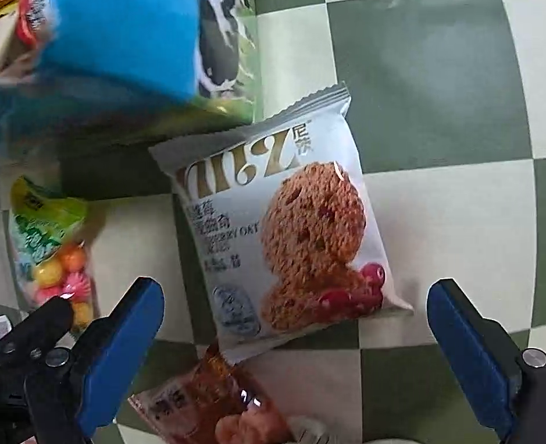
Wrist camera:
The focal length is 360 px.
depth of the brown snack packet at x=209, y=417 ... 15.9 cm
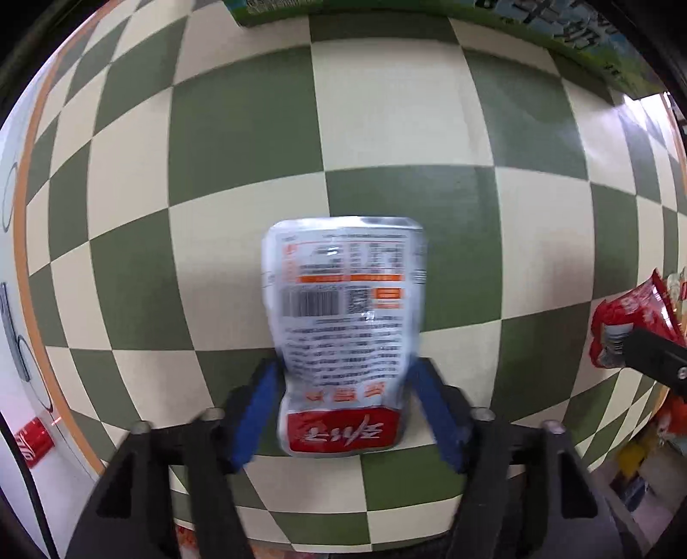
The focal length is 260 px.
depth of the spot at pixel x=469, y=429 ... 6.4 cm
